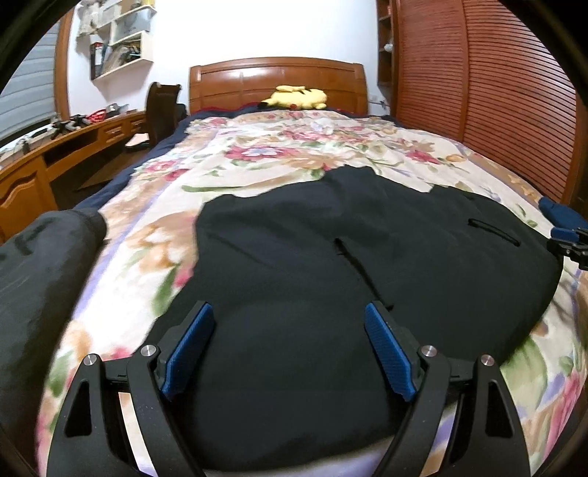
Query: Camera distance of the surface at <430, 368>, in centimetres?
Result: Somewhere near 6.1 cm.
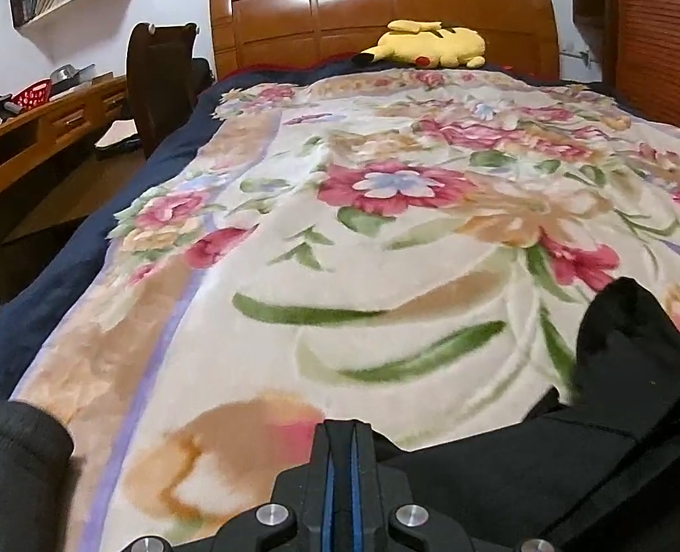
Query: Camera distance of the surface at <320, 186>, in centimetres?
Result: Somewhere near 49.5 cm.
